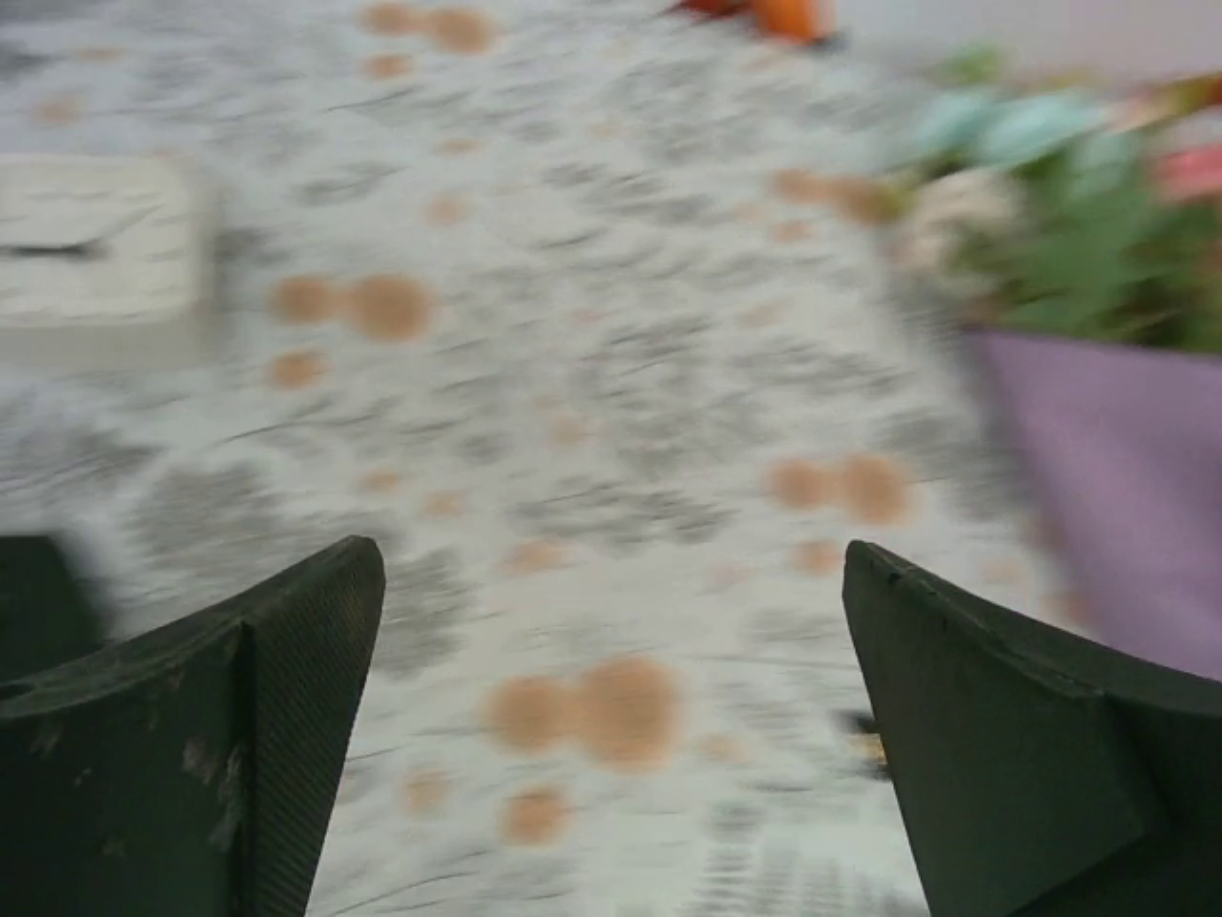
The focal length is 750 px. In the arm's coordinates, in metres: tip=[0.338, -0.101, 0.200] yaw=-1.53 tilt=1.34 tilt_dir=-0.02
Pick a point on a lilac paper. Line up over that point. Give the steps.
Lilac paper: at (1117, 425)
Spot straight below the gripper: (496, 697)
Error right in the image ≈ 0.285 m
Error up in the image ≈ 0.130 m
Image right, in the arm's axes = (cos(yaw), sin(yaw)) = (cos(-1.53), sin(-1.53)) = (0.041, -0.999)
Image up, in the arm's axes = (-sin(yaw), cos(yaw)) = (0.999, 0.041)
Move = error right × image right + error up × image up = 0.285 × (0.041, -0.999) + 0.130 × (0.999, 0.041) = (0.142, -0.279) m
Target = tip + move = (0.338, -0.101) + (0.142, -0.279) = (0.480, -0.380) m
Distance to move = √(0.142² + (-0.279)²) = 0.313 m
Already lined up (within 0.02 m)? 0.313 ≥ 0.02, so no
